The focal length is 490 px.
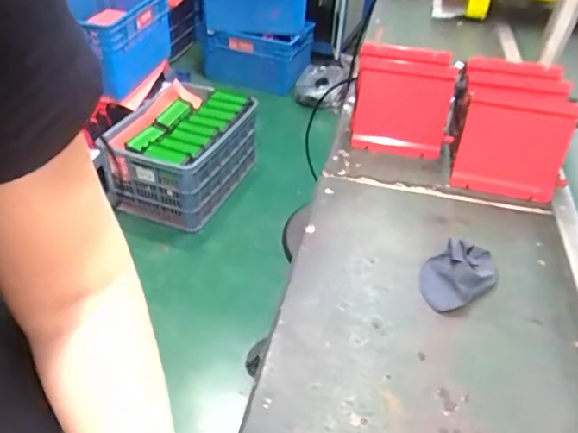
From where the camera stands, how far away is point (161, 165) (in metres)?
1.63

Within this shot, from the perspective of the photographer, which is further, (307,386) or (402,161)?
(402,161)

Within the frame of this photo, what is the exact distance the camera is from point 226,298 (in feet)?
5.21

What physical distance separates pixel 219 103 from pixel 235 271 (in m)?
0.65

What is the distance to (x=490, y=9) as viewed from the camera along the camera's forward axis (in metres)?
1.29

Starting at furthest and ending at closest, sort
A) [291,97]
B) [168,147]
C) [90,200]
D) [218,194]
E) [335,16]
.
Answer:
[291,97]
[335,16]
[218,194]
[168,147]
[90,200]

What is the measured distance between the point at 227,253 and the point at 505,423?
1.24 meters

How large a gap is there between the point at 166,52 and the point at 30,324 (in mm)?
1768

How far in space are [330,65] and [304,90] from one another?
0.20 meters

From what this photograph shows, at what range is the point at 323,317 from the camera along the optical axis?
63.8cm

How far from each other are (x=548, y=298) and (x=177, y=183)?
1.25 meters

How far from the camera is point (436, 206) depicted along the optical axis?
0.83m

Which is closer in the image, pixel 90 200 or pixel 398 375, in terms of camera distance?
pixel 90 200

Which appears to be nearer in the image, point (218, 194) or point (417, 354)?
point (417, 354)

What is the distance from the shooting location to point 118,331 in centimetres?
32.9

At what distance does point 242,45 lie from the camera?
2145 millimetres

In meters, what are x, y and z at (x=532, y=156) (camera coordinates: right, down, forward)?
(0.430, -0.106, 0.869)

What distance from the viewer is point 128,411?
0.33 metres

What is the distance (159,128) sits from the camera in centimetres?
168.0

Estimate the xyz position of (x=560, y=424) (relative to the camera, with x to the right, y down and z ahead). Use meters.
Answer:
(0.291, 0.223, 0.527)

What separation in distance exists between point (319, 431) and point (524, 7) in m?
1.30

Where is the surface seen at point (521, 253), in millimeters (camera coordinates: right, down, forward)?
(343, 54, 726)

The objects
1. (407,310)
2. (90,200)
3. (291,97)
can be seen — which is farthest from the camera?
(291,97)
